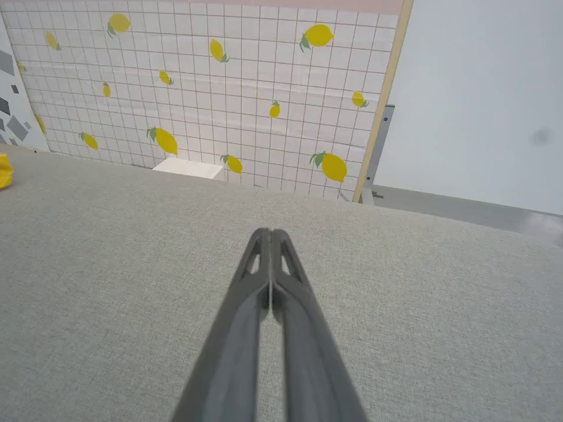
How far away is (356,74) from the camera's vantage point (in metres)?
0.762

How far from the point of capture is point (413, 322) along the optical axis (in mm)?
260

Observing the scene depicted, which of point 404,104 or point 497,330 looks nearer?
point 497,330

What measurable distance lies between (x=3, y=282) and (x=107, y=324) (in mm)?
124

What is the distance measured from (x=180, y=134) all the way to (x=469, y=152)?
0.959m

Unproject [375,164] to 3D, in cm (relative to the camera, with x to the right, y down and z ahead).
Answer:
(33.1, -16.6, 104.9)

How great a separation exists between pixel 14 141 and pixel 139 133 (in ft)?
2.116

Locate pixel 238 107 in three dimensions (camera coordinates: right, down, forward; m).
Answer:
(-0.131, -0.315, 0.867)

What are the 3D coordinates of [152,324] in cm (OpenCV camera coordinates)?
(-10.6, 9.4, 22.8)

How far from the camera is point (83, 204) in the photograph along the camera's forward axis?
0.357m

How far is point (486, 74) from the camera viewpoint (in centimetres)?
85.5

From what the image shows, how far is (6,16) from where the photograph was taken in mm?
835

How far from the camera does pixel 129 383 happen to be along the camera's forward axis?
192 millimetres

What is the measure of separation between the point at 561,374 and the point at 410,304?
12.8cm

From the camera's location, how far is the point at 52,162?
0.467 meters

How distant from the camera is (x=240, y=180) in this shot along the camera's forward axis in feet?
3.293

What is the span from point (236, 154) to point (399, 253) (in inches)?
28.14

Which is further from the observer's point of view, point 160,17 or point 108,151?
point 108,151

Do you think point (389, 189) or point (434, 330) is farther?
point (389, 189)

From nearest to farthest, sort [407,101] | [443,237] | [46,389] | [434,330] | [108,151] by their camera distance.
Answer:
1. [46,389]
2. [434,330]
3. [443,237]
4. [407,101]
5. [108,151]

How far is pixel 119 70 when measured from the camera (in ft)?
2.862

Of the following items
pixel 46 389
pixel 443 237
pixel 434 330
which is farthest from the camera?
pixel 443 237

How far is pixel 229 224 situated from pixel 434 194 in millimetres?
960
